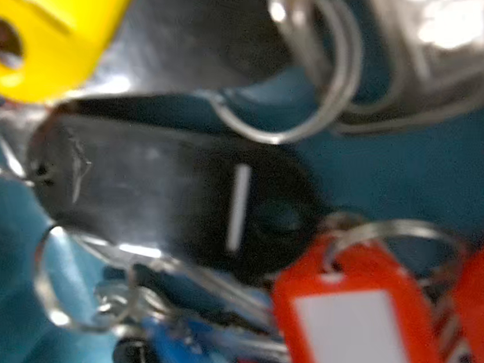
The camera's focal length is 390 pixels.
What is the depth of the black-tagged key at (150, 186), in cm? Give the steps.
Physical size ~ 4.6 cm
Edges: (28, 154), (315, 229)
Size in pixels = sqrt((315 - 28)**2 + (229 - 154)**2) = 297 px
Distance = focal length * physical size / size in pixels = 390 * 4.6 / 297 = 6.0 cm
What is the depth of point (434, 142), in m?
0.05
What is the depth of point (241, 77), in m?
0.05
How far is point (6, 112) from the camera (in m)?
0.06
